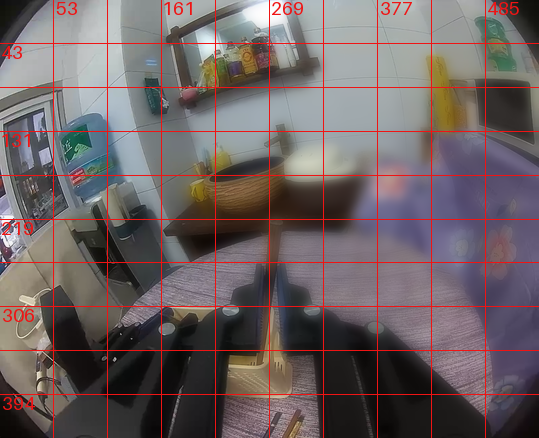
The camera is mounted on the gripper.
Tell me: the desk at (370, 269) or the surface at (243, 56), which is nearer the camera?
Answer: the desk at (370, 269)
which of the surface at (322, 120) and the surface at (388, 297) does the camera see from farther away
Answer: the surface at (322, 120)
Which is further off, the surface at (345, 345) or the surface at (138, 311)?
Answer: the surface at (138, 311)
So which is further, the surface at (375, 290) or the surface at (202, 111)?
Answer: the surface at (202, 111)
